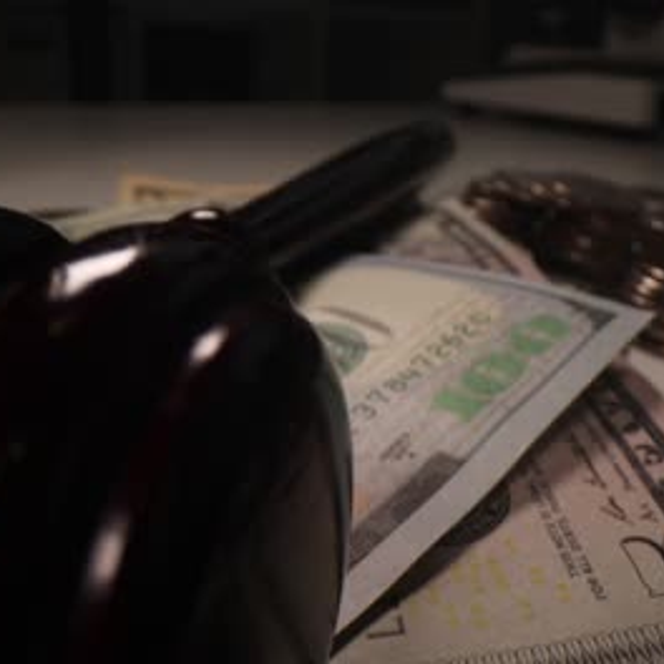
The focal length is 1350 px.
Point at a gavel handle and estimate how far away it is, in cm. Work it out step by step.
Pixel: (340, 197)
Endpoints: (250, 247), (448, 132)
Size in the image = √((448 - 250)² + (247 - 132)²) = 229 px
True size ≈ 4.6 cm
Distance = focal length × true size / size in the image = 1350 × 4.6 / 229 = 27.1 cm
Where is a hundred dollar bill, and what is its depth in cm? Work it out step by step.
Pixel: (446, 391)
Endpoints: (340, 627), (521, 280)
Size in the image = √((521 - 340)² + (627 - 280)²) = 391 px
True size ≈ 6.6 cm
Distance = focal length × true size / size in the image = 1350 × 6.6 / 391 = 22.8 cm
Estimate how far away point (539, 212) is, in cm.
30.2
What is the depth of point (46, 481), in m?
0.12
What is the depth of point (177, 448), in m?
0.12
